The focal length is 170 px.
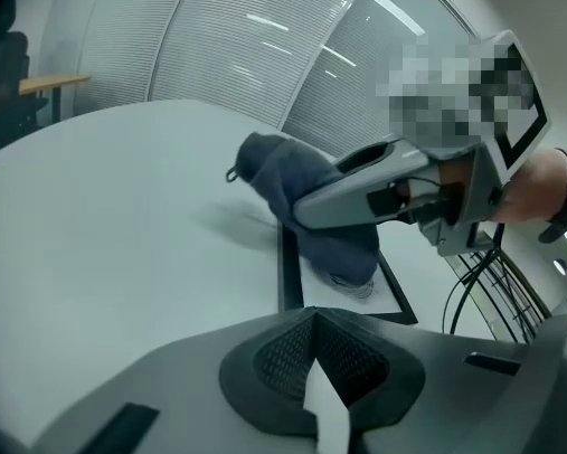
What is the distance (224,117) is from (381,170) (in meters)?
0.59

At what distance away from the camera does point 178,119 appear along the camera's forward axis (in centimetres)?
35.2

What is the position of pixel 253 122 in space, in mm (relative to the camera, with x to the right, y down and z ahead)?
(-133, -422, 630)

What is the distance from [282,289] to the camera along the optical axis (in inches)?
4.97

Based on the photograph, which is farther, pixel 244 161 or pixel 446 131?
pixel 244 161

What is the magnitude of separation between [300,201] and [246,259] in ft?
0.22

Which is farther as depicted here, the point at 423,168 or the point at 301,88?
the point at 301,88

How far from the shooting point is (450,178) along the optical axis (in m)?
0.07

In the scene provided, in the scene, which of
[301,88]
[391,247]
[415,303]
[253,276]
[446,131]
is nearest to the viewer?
[446,131]

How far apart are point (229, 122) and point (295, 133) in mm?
792

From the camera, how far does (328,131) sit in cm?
111.7

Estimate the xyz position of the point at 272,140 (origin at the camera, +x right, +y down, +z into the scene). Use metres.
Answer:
(-0.010, -0.063, 0.117)

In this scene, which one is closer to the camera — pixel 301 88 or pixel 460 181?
pixel 460 181

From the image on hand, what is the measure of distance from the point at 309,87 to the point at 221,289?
1298 millimetres

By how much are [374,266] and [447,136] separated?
12.6cm

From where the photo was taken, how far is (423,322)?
0.504 ft

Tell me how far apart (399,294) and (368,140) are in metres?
1.33

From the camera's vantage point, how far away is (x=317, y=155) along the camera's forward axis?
121mm

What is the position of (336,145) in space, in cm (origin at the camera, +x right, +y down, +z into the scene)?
(38.8, -63.1, 118.0)

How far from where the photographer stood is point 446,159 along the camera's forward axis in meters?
0.06

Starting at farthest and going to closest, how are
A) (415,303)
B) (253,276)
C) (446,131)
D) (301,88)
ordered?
(301,88), (415,303), (253,276), (446,131)

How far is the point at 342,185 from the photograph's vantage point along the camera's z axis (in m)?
0.10

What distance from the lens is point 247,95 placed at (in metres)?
0.99
